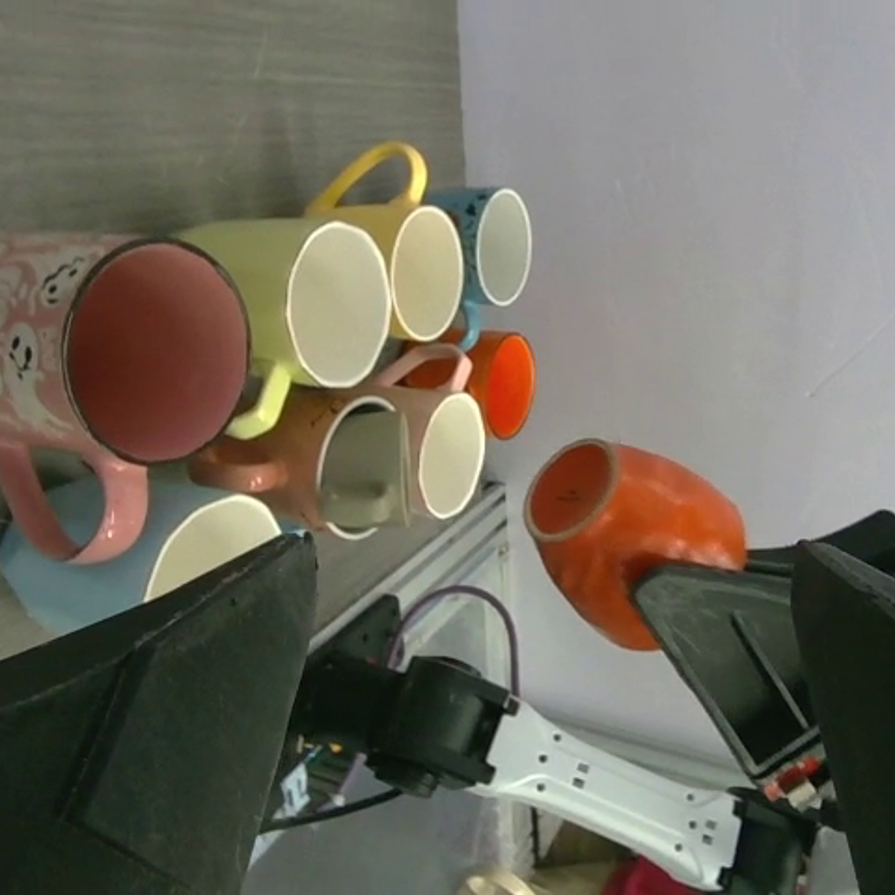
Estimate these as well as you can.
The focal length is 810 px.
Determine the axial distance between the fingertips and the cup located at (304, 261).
That'd be 23.8cm.
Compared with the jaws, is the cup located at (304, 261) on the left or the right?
From what I can see, left.
